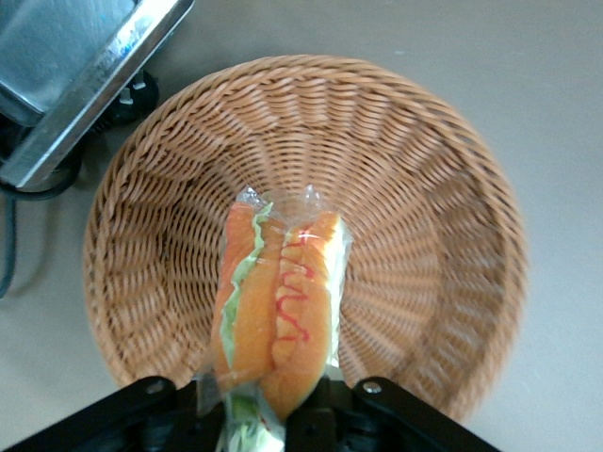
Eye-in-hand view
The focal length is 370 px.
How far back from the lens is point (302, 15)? 267 mm
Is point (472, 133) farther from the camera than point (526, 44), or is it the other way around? point (526, 44)
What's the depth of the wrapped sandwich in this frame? 119 mm
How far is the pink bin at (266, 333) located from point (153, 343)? not visible
